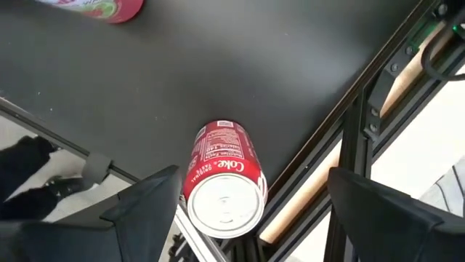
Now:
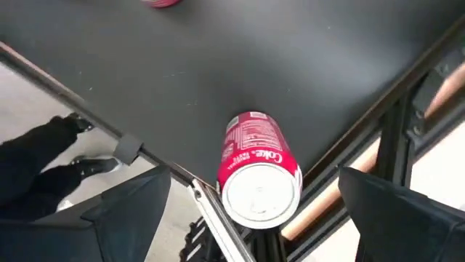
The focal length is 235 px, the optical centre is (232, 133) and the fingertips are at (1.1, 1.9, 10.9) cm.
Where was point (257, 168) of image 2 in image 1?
[220, 178]
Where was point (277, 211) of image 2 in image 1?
[243, 219]
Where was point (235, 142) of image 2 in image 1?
[199, 153]
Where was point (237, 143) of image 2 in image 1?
[200, 155]
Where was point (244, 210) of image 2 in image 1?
[211, 221]
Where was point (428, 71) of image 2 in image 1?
[380, 70]
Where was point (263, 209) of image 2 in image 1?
[229, 219]
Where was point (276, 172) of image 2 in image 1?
[239, 180]
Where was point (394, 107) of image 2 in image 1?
[352, 106]
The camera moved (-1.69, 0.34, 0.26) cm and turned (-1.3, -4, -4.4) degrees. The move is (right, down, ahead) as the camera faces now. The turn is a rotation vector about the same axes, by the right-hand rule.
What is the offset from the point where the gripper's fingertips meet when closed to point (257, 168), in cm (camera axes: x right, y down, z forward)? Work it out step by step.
In image 1: (220, 178)
Lens distortion: small
With the camera's turn undone = (220, 178) rotated by (1.3, 4, 4.4) degrees = (233, 172)
Parallax in x = 233 - 257 = -24 px
Pixels from centre = 233 - 232 = 1 px
Depth = (focal length · move right - pixels from centre · move ahead) / parallax = (235 · (-1.69) - 1 · 0.26) / (-24) = (-397.15 - 0.26) / (-24) = -397.41 / (-24) = 16.6 cm
Right of the camera = (x - centre x) · depth / focal length = (257 - 232) · 16.6 / 235 = 1.8 cm
Down from the camera = (y - centre y) · depth / focal length = (168 - 133) · 16.6 / 235 = 2.5 cm
Offset = (right, down, depth) - fingertips = (1.8, 2.5, 16.6) - (1.1, 1.9, 10.9) = (0.7, 0.6, 5.7) cm
If I closed now, would that point be between the fingertips? no
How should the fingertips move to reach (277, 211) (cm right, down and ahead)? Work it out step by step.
In image 1: (243, 219)
Lens distortion: small
With the camera's turn undone = (243, 219) rotated by (1.3, 4, 4.4) degrees = (253, 215)
Parallax in x = 253 - 277 = -24 px
Pixels from centre = 253 - 232 = 21 px
Depth = (focal length · move right - pixels from centre · move ahead) / parallax = (235 · (-1.69) - 21 · 0.26) / (-24) = (-397.15 - 5.46) / (-24) = -402.61 / (-24) = 16.8 cm
Right of the camera = (x - centre x) · depth / focal length = (277 - 232) · 16.8 / 235 = 3.2 cm
Down from the camera = (y - centre y) · depth / focal length = (211 - 133) · 16.8 / 235 = 5.6 cm
Offset = (right, down, depth) - fingertips = (3.2, 5.6, 16.8) - (1.1, 1.9, 10.9) = (2.1, 3.7, 5.9) cm
If I closed now, would that point be between the fingertips? no
